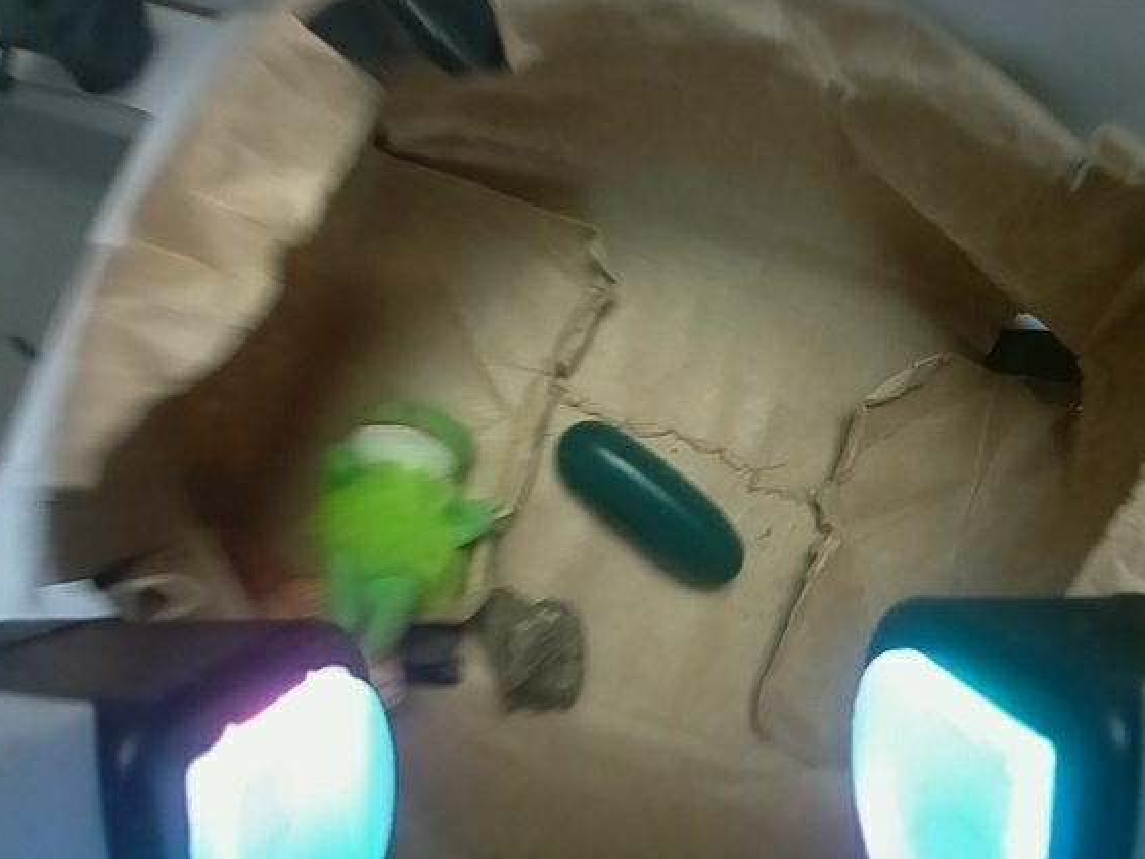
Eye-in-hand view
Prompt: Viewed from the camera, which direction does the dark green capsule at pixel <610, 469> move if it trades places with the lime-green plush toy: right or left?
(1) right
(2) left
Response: 2

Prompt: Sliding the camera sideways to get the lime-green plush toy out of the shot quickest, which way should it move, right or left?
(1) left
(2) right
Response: 2

